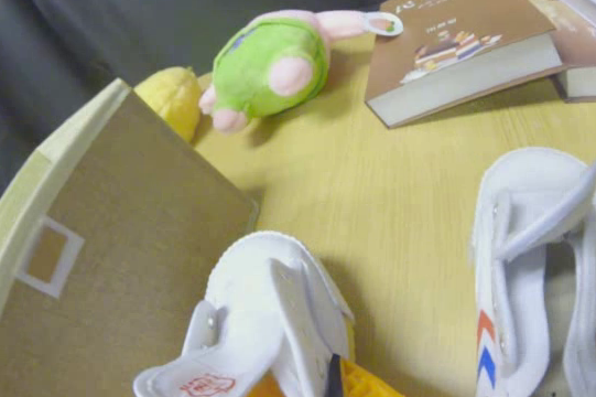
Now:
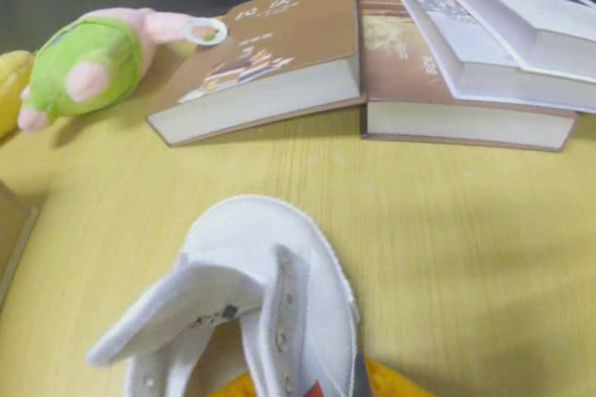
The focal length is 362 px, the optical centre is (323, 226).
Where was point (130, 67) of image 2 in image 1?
[319, 63]
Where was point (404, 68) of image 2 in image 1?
[580, 39]
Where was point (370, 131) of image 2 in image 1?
[571, 96]
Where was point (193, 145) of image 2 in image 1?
[412, 124]
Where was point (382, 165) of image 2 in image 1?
[592, 124]
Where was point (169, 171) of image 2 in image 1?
[399, 150]
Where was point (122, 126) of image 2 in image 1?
[325, 118]
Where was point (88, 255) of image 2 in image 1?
[334, 235]
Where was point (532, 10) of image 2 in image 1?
out of view
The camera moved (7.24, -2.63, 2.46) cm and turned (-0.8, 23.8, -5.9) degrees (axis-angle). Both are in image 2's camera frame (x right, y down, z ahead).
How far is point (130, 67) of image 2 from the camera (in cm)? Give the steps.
Match in image 1: (319, 63)
Lens distortion: too large to triangulate
Depth ≈ 29.6 cm
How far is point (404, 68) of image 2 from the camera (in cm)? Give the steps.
Match in image 1: (580, 39)
Lens distortion: too large to triangulate
Depth ≈ 26.4 cm
